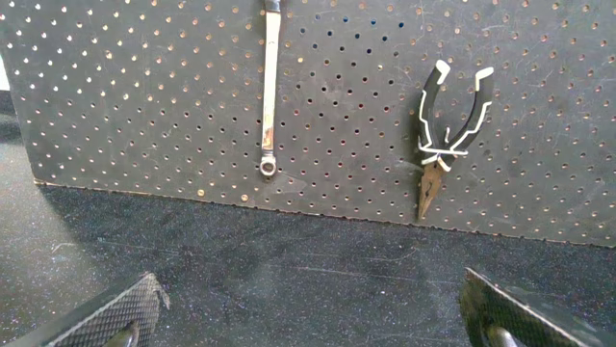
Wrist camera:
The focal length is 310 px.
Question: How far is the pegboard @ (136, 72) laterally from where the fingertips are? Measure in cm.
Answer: Left by 18.7 cm.

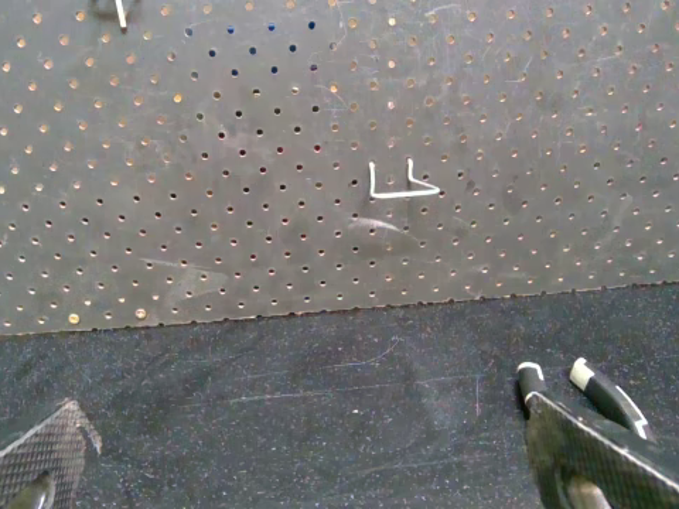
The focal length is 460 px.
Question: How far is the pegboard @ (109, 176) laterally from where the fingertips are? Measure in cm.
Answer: Left by 14.2 cm.

